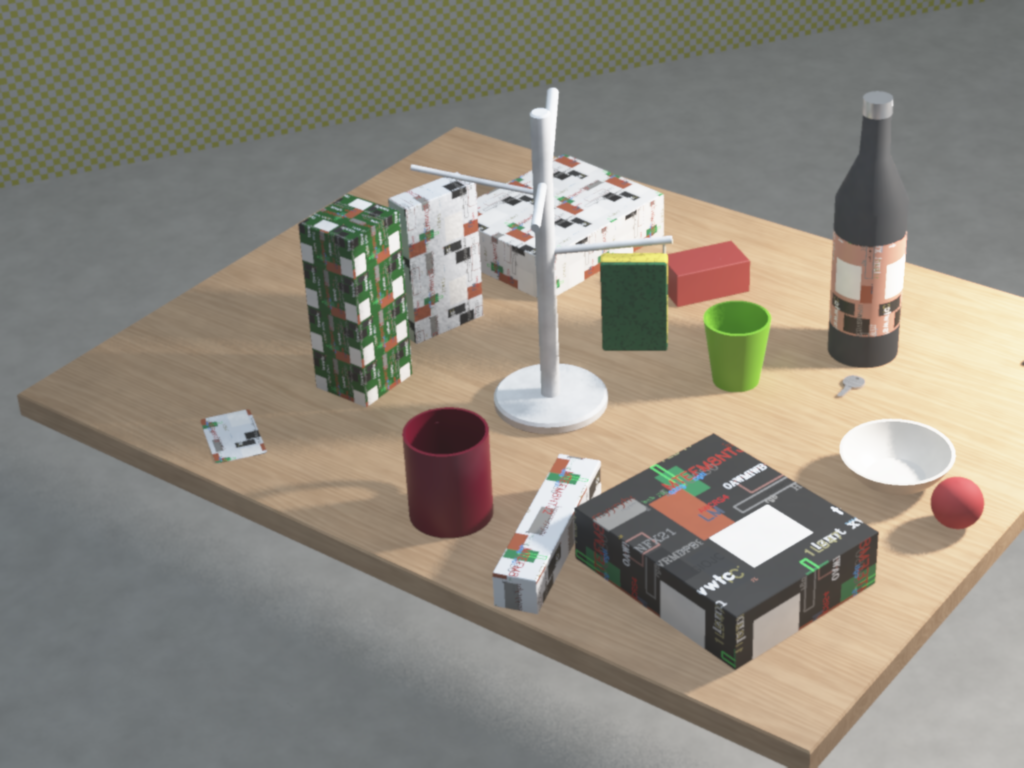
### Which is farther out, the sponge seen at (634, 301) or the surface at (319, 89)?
The surface at (319, 89)

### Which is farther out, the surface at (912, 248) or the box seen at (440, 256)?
The surface at (912, 248)

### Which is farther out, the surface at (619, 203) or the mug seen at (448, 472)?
The surface at (619, 203)

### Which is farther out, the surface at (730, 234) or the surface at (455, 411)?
The surface at (730, 234)

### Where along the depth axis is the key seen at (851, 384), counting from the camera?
2.17 metres

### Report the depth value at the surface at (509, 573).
1.87 metres

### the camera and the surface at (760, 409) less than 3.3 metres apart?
Yes

